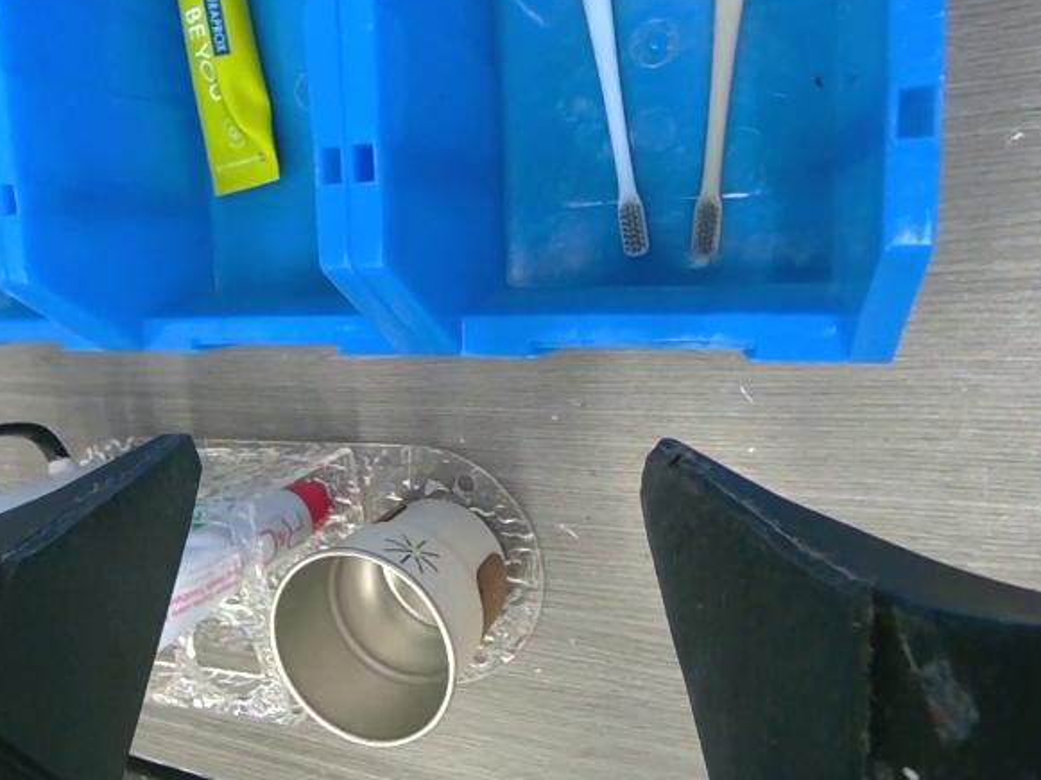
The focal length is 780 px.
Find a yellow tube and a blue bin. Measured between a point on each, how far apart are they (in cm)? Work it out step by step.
Yellow tube: pixel (228, 112), depth ≈ 35.1 cm
Blue bin: pixel (472, 250), depth ≈ 28.9 cm
Difference in the image plane ≈ 12.9 cm
Depth difference = 35.1 - 28.9 = 6.2 cm
Distance = sqrt(difference in the image plane^2 + depth difference^2) = sqrt(12.9^2 + 6.2^2) = 14.3 cm
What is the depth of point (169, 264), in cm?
35.6
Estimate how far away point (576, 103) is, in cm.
30.7
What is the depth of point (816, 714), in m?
0.083
